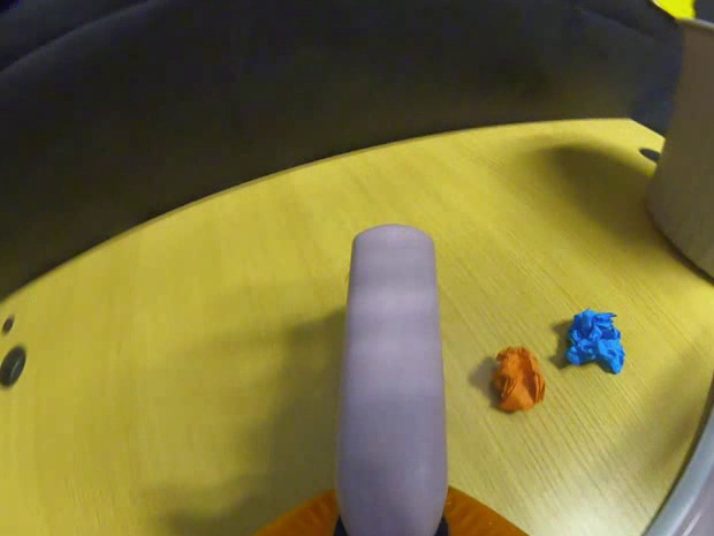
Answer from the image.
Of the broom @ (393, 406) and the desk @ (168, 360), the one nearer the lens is the broom.
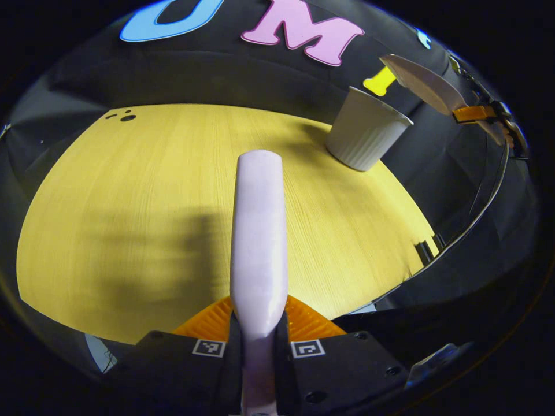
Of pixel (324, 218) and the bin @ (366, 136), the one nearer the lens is pixel (324, 218).
